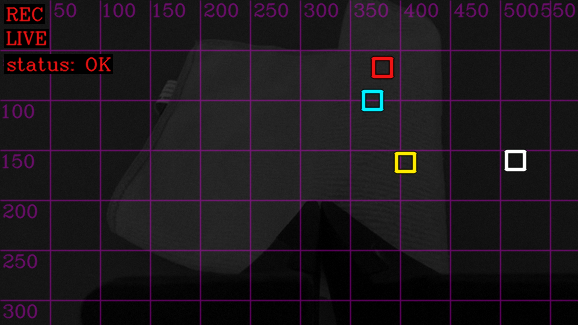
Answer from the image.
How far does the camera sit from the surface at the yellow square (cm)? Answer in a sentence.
Along the camera's viewing axis, the surface at the yellow square is 12.7 centimetres out.

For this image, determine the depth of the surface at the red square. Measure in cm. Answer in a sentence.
The surface at the red square appears at a camera distance of 15.0 centimetres.

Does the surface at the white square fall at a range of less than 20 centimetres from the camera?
Yep

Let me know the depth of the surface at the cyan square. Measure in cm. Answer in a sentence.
Relative to the camera, the surface at the cyan square sits at a depth of 14.2 centimetres.

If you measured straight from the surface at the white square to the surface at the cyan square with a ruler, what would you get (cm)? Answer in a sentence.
In the real scene, the surface at the white square and the surface at the cyan square are separated by 7.7 centimetres, point to point.

